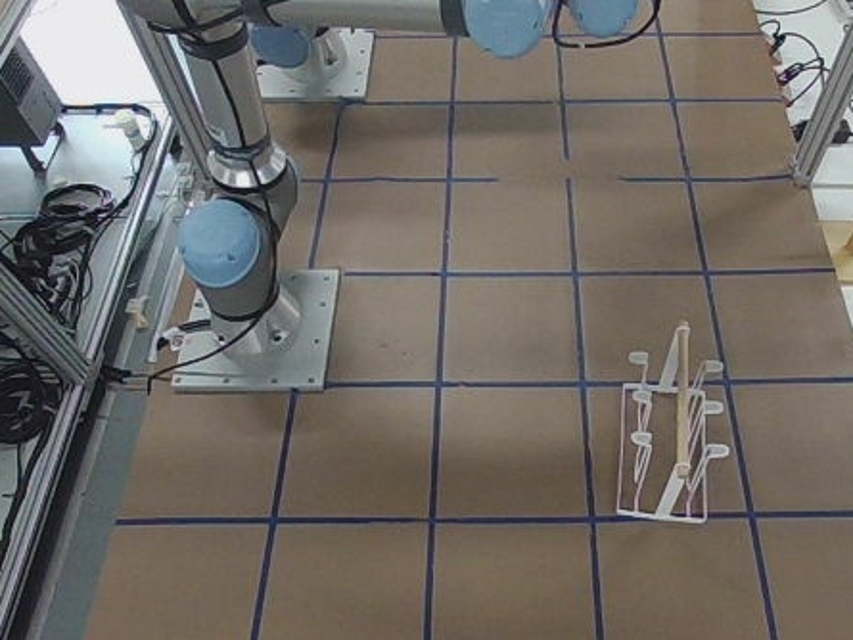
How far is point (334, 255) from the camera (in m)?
1.318
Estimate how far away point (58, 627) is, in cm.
177.7
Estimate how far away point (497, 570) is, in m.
1.028
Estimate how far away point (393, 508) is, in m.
1.072
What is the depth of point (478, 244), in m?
1.339
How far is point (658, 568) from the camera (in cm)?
102.6
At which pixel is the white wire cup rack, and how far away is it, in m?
(660, 458), 1.105 m
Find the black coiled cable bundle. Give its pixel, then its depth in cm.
(8, 405), 198.8 cm
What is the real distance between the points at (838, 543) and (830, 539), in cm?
1.1
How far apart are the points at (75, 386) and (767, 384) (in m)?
1.801
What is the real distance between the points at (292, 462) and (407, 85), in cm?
93.5
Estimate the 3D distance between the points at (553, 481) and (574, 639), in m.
0.238
